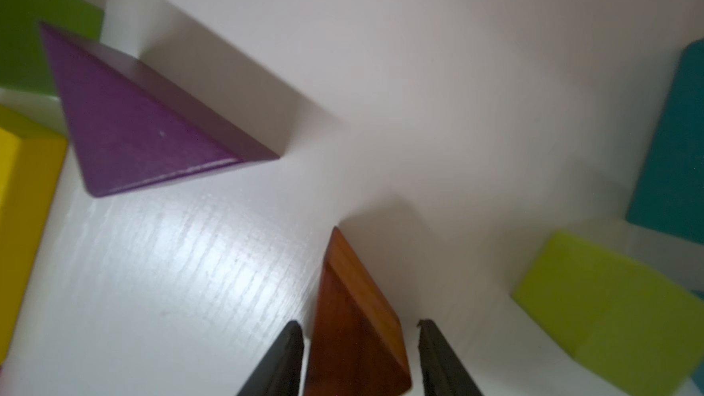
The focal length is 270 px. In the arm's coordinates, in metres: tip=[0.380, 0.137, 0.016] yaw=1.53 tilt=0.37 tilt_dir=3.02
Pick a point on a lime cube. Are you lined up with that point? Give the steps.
Lime cube: at (617, 323)
Spot straight below the gripper: (358, 338)
Gap right in the image ≈ 0.072 m
Gap up in the image ≈ 0.017 m
Image right, in the arm's axes = (cos(yaw), sin(yaw)) = (cos(1.53), sin(1.53)) = (0.041, 0.999)
Image up, in the arm's axes = (-sin(yaw), cos(yaw)) = (-0.999, 0.041)
Move = gap right × image right + gap up × image up = 0.072 × (0.041, 0.999) + 0.017 × (-0.999, 0.041) = (-0.014, 0.073) m
Target = tip + move = (0.380, 0.137) + (-0.014, 0.073) = (0.366, 0.210) m
Distance to move = √((-0.014)² + 0.073²) = 0.074 m
Lined up (within 0.02 m)? 0.074 ≥ 0.02, so no
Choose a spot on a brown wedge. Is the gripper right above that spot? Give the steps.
Brown wedge: at (353, 344)
Spot straight below the gripper: (358, 338)
Gap right in the image ≈ -0.001 m
Gap up in the image ≈ 0.011 m (measured in the arm's xy plane; from this camera angle, the point appears below the landing spot)
Image right, in the arm's axes = (cos(yaw), sin(yaw)) = (cos(1.53), sin(1.53)) = (0.041, 0.999)
Image up, in the arm's axes = (-sin(yaw), cos(yaw)) = (-0.999, 0.041)
Move = gap right × image right + gap up × image up = -0.001 × (0.041, 0.999) + 0.011 × (-0.999, 0.041) = (-0.011, -0.001) m
Target = tip + move = (0.380, 0.137) + (-0.011, -0.001) = (0.369, 0.136) m
Distance to move = √((-0.011)² + (-0.001)²) = 0.011 m
Lined up (within 0.02 m)? 0.011 < 0.02, so yes
